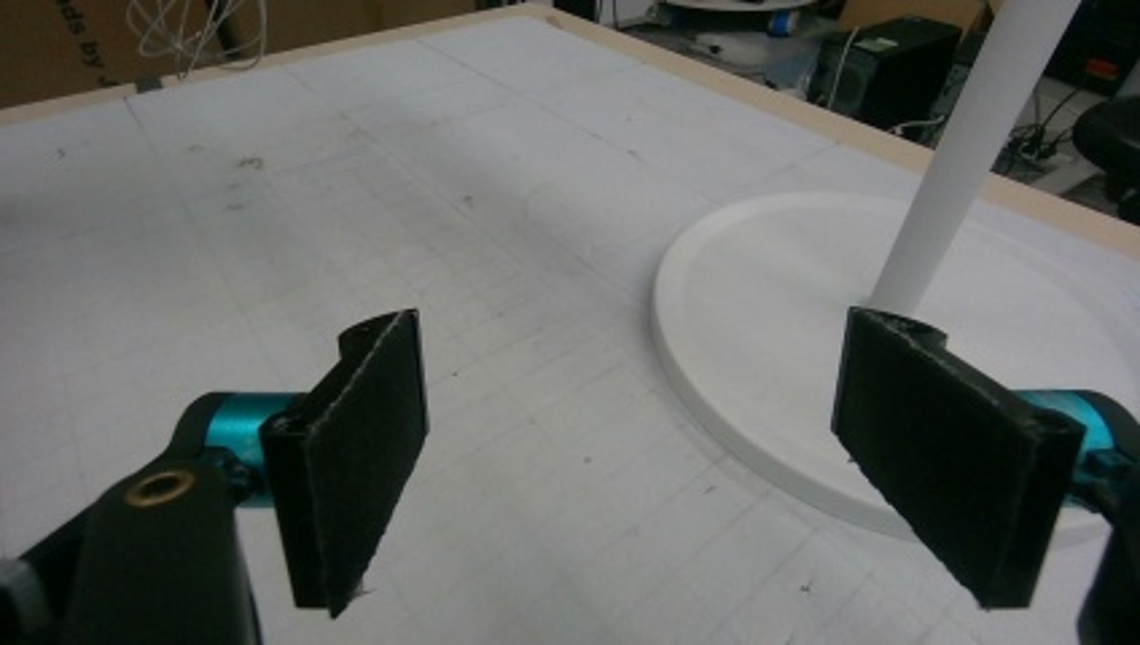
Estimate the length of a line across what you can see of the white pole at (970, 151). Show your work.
True size ≈ 1.8 cm
Edge pixels: (944, 137), (991, 162)
Apparent size = √((991 - 944)² + (162 - 137)²) = 53 px
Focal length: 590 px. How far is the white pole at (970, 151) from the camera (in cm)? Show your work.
Distance from the camera = focal length × true size / apparent size = 590 × 1.8 / 53 = 20.0 cm
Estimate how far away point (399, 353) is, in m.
0.096
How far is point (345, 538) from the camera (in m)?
0.075
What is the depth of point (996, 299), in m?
0.258
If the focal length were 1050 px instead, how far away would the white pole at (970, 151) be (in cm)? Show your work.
Distance from the camera = focal length × true size / apparent size = 1050 × 1.8 / 53 = 35.7 cm
